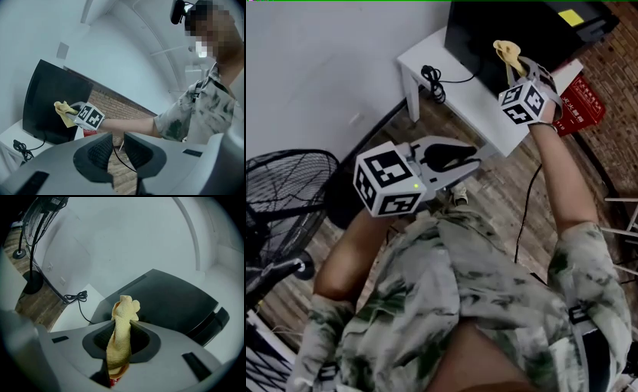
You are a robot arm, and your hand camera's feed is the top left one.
- The spot at (127, 114) is how far from the camera? Use centimetres. Roughly is fine. Spell it out.
- one hundred eighty centimetres
- What's the range from the camera to the spot at (174, 90)? Use centimetres. Roughly is fine. Spell it out.
- three hundred eleven centimetres
- Tell me the distance from the camera to the spot at (119, 154). Use centimetres. Roughly is fine. Spell it out.
- one hundred fifty-eight centimetres
